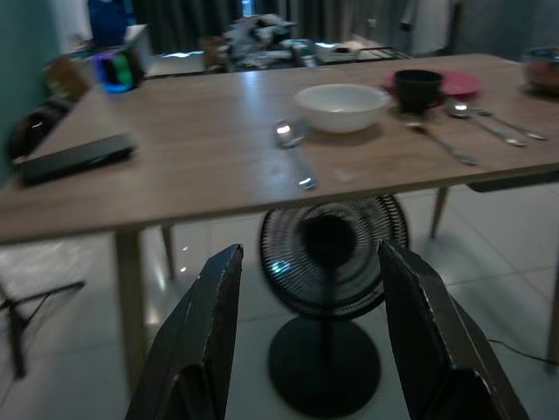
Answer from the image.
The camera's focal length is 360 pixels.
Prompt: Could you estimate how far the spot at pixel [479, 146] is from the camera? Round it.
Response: Around 22 in

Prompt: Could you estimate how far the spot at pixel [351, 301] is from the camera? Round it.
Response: Around 30 in

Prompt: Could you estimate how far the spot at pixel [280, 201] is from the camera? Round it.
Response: Around 18 in

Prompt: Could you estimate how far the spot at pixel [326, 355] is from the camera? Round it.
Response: Around 37 in

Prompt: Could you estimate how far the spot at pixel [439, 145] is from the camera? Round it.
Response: Around 22 in

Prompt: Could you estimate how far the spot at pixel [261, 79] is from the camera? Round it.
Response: Around 34 in

